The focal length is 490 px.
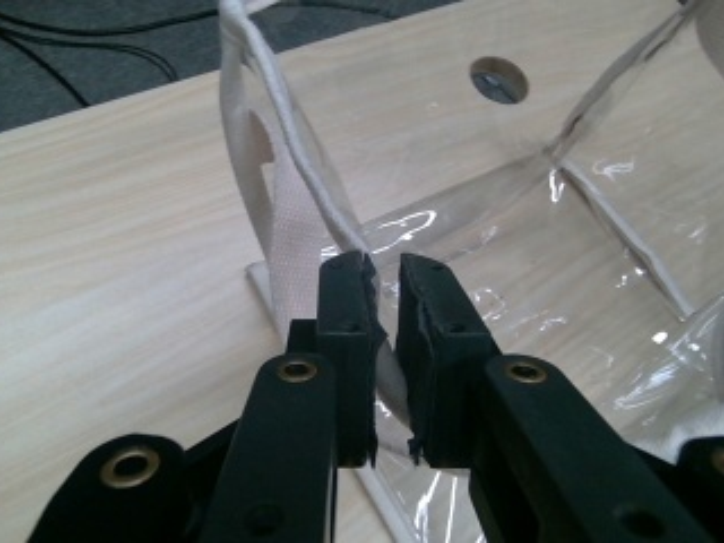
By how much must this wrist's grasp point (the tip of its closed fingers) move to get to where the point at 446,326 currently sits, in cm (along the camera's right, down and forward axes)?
(1.0, 0.2, -3.0)

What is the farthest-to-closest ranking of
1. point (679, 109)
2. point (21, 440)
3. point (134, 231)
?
point (679, 109) → point (134, 231) → point (21, 440)

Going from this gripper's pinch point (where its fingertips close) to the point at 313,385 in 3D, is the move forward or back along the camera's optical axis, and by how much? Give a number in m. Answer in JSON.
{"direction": "back", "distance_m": 0.044}

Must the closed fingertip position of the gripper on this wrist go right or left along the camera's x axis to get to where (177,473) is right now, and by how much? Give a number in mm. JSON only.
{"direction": "left", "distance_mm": 26}

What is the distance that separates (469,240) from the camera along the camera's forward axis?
1.078 feet

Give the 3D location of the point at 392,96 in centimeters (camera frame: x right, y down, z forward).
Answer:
(2.2, -13.0, 36.6)

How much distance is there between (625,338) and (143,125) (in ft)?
1.117

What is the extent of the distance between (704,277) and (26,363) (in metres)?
0.432

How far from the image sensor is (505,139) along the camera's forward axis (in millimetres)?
372

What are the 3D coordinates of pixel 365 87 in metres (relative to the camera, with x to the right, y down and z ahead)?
(0.002, -0.137, 0.364)

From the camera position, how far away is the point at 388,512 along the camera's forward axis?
0.824 ft

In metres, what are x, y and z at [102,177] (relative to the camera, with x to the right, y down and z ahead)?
(-0.158, -0.057, 0.291)

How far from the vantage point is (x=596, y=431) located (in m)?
0.063

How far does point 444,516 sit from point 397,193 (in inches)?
7.72

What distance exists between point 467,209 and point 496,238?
28mm

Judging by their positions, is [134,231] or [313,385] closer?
[313,385]

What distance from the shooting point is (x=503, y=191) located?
1.145 feet

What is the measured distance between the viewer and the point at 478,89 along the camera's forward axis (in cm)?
39.0

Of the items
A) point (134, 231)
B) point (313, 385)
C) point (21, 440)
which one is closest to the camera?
point (313, 385)

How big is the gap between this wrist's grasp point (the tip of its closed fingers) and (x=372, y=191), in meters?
0.223

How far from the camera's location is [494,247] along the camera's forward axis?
1.084 ft

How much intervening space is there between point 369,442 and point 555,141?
0.352 m

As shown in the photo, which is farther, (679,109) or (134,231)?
(679,109)

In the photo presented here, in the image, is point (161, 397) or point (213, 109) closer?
point (161, 397)

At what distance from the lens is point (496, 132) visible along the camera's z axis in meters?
0.373

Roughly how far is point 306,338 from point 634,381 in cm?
29.1

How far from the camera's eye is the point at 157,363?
0.255m
